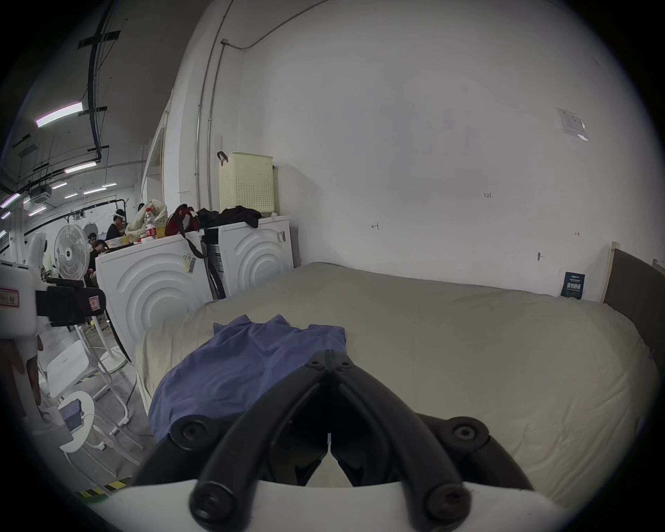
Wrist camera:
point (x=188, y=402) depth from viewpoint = 287 mm
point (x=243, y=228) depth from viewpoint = 1028 mm
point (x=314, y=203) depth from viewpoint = 1347 mm
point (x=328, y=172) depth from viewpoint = 1221 mm
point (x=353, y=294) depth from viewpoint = 836 mm
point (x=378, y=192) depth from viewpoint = 1077 mm
